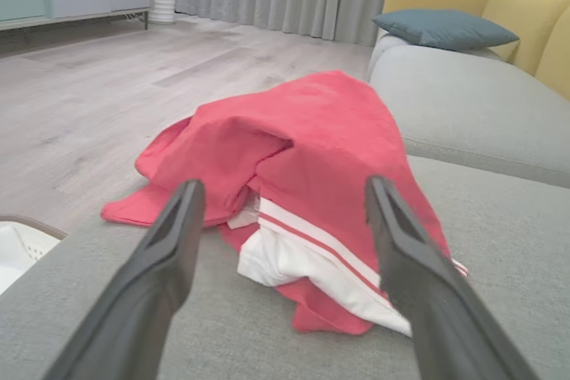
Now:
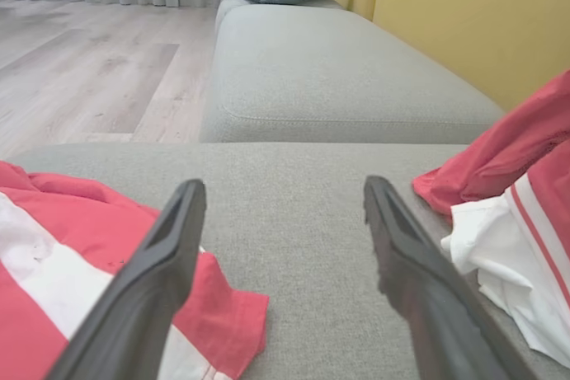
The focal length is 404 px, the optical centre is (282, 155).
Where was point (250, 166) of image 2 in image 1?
[416, 169]
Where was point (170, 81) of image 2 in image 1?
hidden
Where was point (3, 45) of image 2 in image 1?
[187, 52]
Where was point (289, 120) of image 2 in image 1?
[444, 148]
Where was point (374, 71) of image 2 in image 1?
[534, 120]
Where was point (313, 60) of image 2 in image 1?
[473, 101]
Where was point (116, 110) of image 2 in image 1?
hidden
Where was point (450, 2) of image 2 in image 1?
out of view
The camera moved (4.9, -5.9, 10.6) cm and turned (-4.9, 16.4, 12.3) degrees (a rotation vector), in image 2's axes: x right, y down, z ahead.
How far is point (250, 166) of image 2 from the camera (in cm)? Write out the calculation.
Same point in image 1: (416, 169)
Lens distortion: small
Without the rotation = (416, 169) rotated by (4.9, -16.4, -12.3) degrees = (293, 119)
Parallax in y = 119 − 166 = -47 px
Pixels from centre = 119 − 155 = -36 px
Depth = (focal length × move down − pixels from centre × move ahead) / parallax = (404 × (-5.9) − (-36) × 10.6) / (-47) = (-2383.6 − (-381.6)) / (-47) = -2002 / (-47) = 42.6 cm
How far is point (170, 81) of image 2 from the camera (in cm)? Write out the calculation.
Same point in image 1: hidden, so can't triangulate
Depth ≈ 177.0 cm
